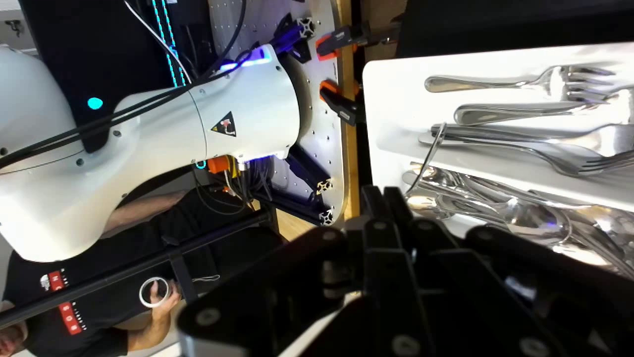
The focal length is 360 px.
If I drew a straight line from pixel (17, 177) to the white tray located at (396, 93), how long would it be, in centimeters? Around 42 centimeters, point to point.
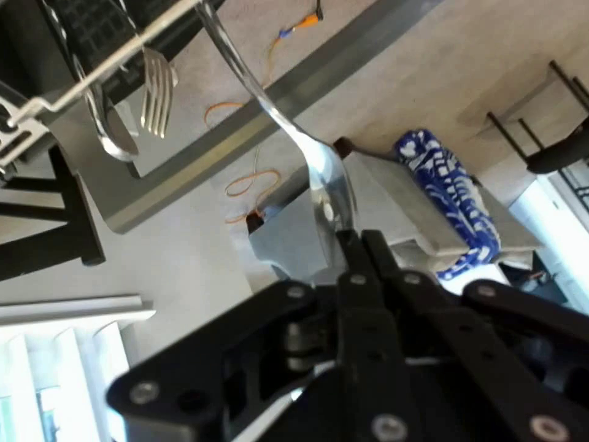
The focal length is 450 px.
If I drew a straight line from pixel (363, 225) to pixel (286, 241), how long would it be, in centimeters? Around 48 centimeters, point to point.
